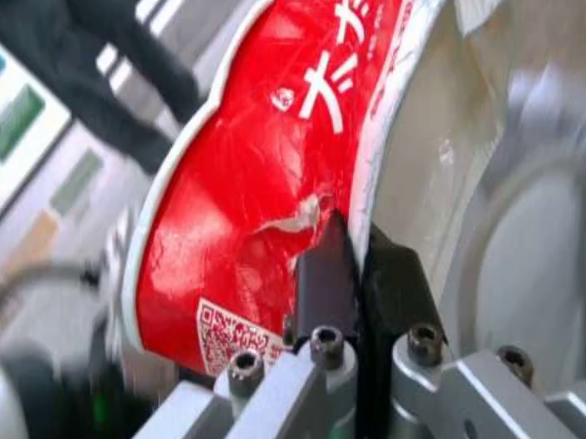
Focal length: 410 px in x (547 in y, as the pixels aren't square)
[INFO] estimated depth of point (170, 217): 0.17 m
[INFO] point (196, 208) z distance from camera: 0.17 m
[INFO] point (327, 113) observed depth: 0.16 m
